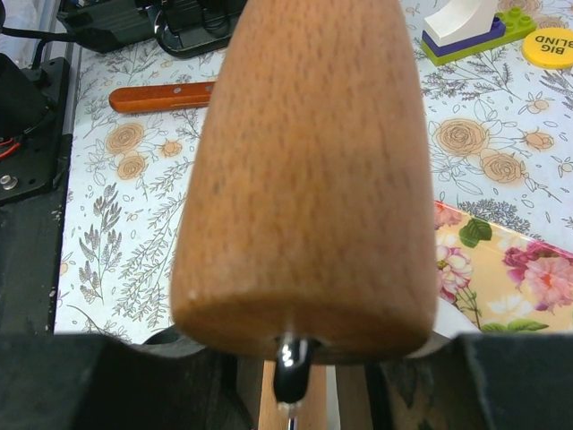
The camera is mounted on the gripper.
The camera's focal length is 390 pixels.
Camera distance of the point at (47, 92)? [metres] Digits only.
0.426
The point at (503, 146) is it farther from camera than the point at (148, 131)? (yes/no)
No.
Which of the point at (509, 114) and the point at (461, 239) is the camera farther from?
point at (509, 114)
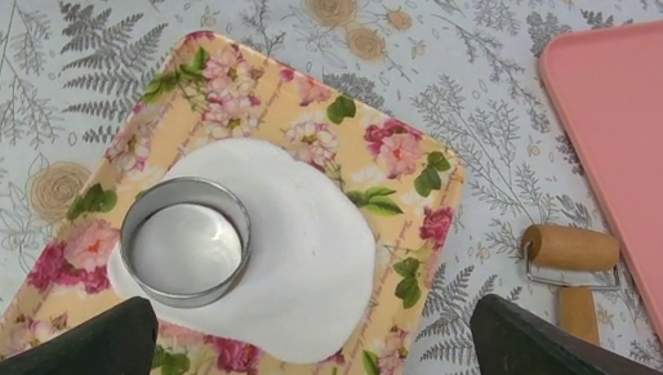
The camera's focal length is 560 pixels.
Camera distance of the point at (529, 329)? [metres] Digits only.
0.109
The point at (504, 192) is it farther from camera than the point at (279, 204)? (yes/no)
Yes.
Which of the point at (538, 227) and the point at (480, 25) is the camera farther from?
point at (480, 25)
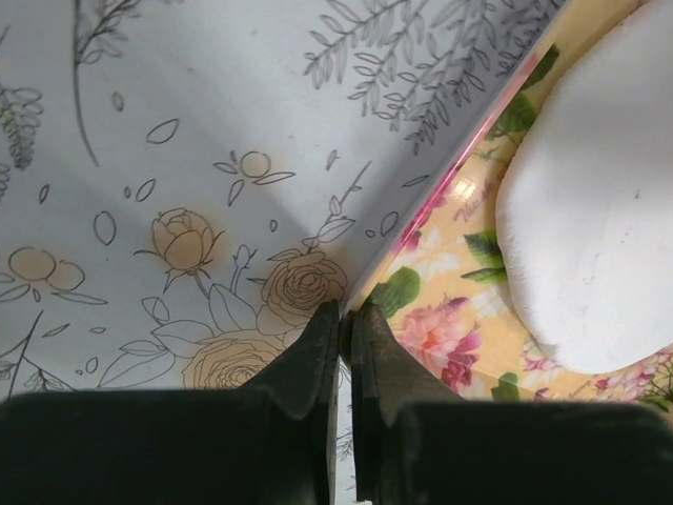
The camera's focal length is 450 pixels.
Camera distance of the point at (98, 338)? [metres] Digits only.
0.138
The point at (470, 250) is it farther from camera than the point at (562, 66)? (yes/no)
Yes.
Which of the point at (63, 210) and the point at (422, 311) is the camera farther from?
point at (422, 311)
